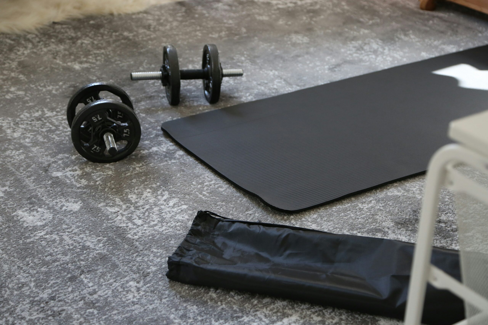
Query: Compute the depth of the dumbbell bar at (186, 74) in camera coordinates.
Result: 2.36 metres
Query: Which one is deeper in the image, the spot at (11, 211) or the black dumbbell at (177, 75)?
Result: the black dumbbell at (177, 75)
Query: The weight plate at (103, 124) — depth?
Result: 2.04 metres
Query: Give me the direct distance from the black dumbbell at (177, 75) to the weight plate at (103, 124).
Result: 0.35 metres
